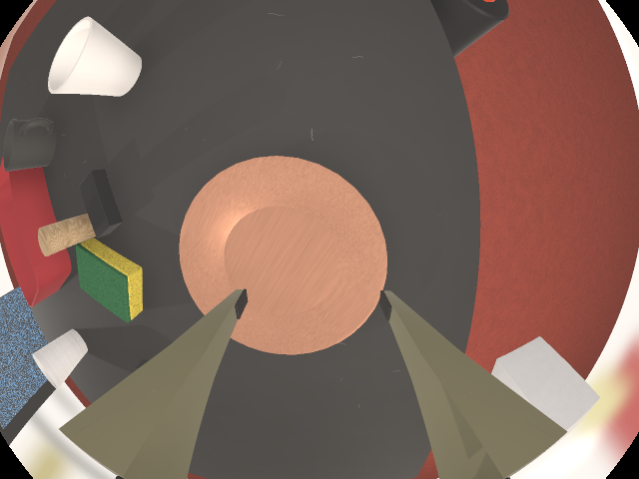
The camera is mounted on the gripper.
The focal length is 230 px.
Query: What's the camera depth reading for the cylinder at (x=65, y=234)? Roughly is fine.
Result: 13 centimeters.
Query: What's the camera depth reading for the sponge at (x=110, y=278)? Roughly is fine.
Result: 17 centimeters.
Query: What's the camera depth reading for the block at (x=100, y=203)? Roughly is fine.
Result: 15 centimeters.
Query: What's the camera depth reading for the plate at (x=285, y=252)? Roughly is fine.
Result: 18 centimeters.
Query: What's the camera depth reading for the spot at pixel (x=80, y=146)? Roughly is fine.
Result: 16 centimeters.
